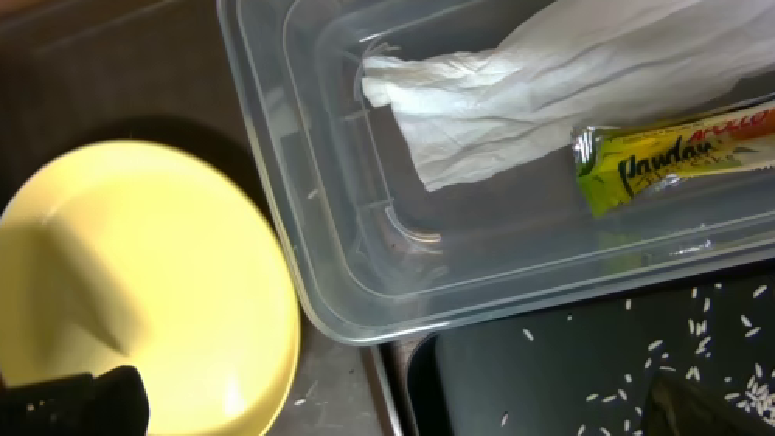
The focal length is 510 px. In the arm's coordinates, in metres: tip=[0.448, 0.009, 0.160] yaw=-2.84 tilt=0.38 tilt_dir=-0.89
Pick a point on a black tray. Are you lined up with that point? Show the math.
Black tray: pixel (483, 373)
Going straight down, the gripper lands at: (419, 325)
Gap right in the picture: about 0.024 m
Gap up in the picture: about -0.051 m
Picture right, in the arm's axes = (cos(yaw), sin(yaw)) = (cos(-2.84), sin(-2.84)) = (-0.955, -0.297)
Picture up, in the arm's axes = (-sin(yaw), cos(yaw)) = (0.297, -0.955)
Move = gap right * picture right + gap up * picture up = 0.024 * (-0.955, -0.297) + (-0.051) * (0.297, -0.955) = (-0.038, 0.042) m
Target = tip + move = (0.448, 0.009) + (-0.038, 0.042) = (0.410, 0.051) m
Length of the move = sqrt((-0.038)^2 + 0.042^2) = 0.057 m
Lined up (within 0.02 m)? 0.057 >= 0.02, so no
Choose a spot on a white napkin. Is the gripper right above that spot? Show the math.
White napkin: pixel (695, 19)
Going straight down, the gripper lands at: (419, 325)
Gap right in the picture: about 0.108 m
Gap up in the picture: about 0.116 m
Picture right, in the arm's axes = (cos(yaw), sin(yaw)) = (cos(-2.84), sin(-2.84)) = (-0.955, -0.297)
Picture up, in the arm's axes = (-sin(yaw), cos(yaw)) = (0.297, -0.955)
Move = gap right * picture right + gap up * picture up = 0.108 * (-0.955, -0.297) + 0.116 * (0.297, -0.955) = (-0.069, -0.143) m
Target = tip + move = (0.448, 0.009) + (-0.069, -0.143) = (0.379, -0.134) m
Length of the move = sqrt((-0.069)^2 + (-0.143)^2) = 0.159 m
Lined up (within 0.02 m)? 0.159 >= 0.02, so no
